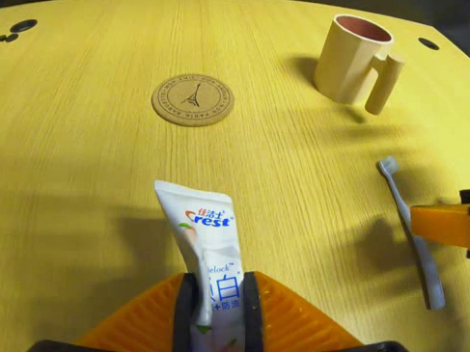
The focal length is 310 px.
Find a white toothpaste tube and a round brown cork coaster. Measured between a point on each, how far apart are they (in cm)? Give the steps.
White toothpaste tube: at (207, 250), depth ≈ 12.8 cm
Round brown cork coaster: at (192, 100), depth ≈ 33.1 cm
Offset across the image ≈ 11.0 cm
Depth offset = 33.1 - 12.8 = 20.3 cm
Distance = sqrt(offset across the image^2 + depth offset^2) = sqrt(11.0^2 + 20.3^2) = 23.1 cm
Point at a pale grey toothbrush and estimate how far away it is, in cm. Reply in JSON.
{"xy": [429, 278], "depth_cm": 19.5}
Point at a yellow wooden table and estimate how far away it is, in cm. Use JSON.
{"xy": [10, 193], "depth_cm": 22.4}
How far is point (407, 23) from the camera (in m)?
0.604
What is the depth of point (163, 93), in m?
0.335
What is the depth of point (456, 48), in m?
0.560
